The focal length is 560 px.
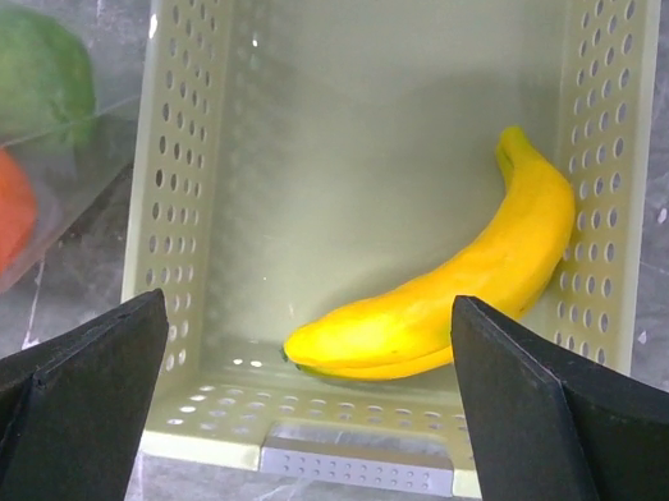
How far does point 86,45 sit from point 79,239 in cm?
11.4

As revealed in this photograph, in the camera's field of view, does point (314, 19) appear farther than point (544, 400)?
Yes

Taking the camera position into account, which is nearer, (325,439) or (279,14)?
(325,439)

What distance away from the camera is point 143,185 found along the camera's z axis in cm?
23.3

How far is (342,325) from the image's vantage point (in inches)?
10.07

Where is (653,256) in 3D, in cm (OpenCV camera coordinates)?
(17.3, 0.3, 30.1)

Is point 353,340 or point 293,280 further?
point 293,280

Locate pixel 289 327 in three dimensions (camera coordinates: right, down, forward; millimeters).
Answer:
(-25, 43, 312)

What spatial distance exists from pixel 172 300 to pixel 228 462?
0.08m

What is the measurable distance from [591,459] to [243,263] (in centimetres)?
25.7

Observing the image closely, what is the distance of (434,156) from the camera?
0.31m

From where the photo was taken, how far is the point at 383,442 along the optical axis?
0.27 m

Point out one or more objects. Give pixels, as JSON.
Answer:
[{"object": "bananas", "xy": [457, 285]}]

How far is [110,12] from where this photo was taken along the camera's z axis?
12.64 inches

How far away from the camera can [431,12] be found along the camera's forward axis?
30.8 centimetres

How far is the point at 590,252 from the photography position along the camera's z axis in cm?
25.5

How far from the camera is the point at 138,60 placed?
31.9 centimetres

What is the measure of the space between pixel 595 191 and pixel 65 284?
0.29 metres
